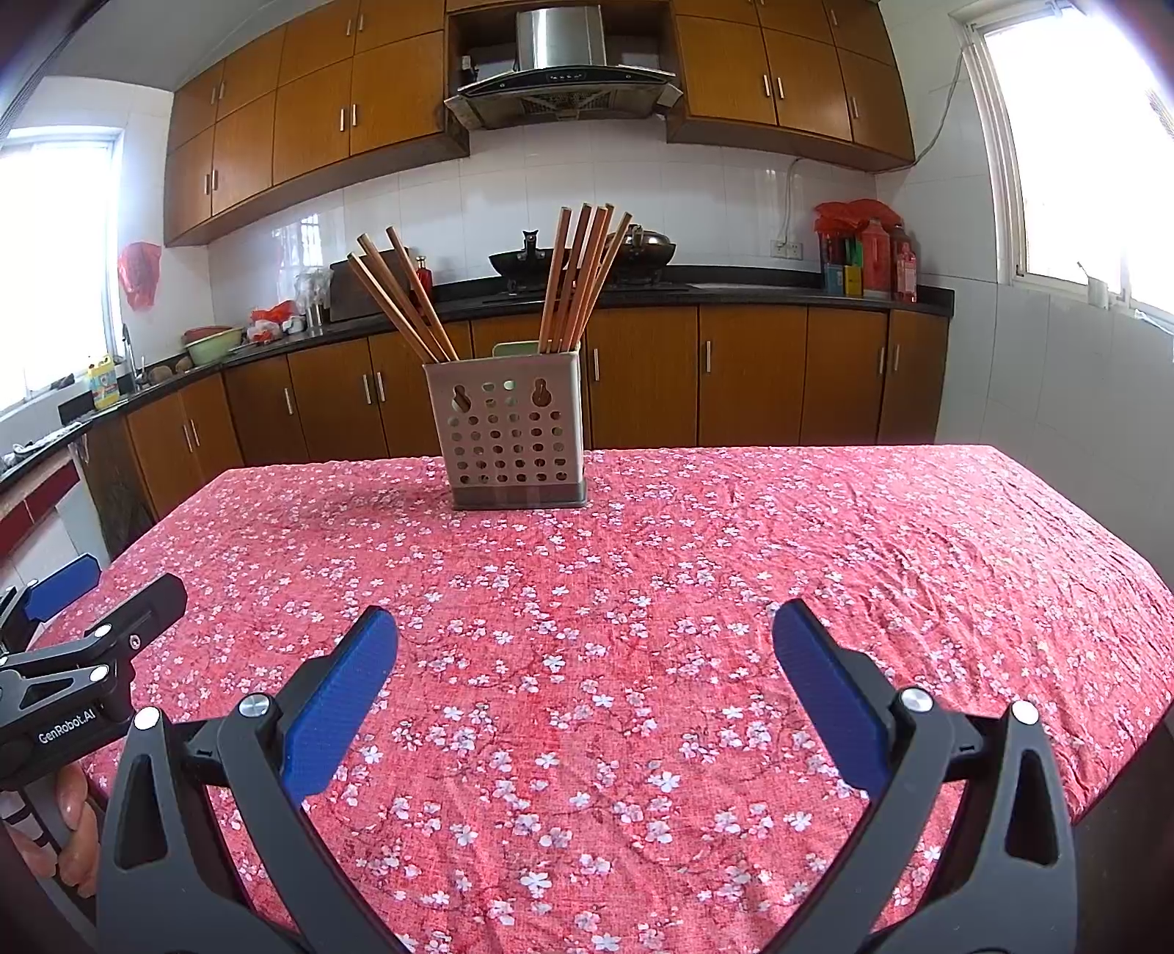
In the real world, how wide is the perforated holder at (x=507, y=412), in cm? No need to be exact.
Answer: 13 cm wide.
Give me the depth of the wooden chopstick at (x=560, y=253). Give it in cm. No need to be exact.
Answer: 29 cm.
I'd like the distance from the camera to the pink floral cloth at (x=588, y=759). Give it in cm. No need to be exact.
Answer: 19 cm or so.
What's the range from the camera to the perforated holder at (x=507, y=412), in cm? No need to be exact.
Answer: It's roughly 38 cm from the lens.
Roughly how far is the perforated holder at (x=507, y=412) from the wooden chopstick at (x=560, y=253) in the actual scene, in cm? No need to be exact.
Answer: 14 cm
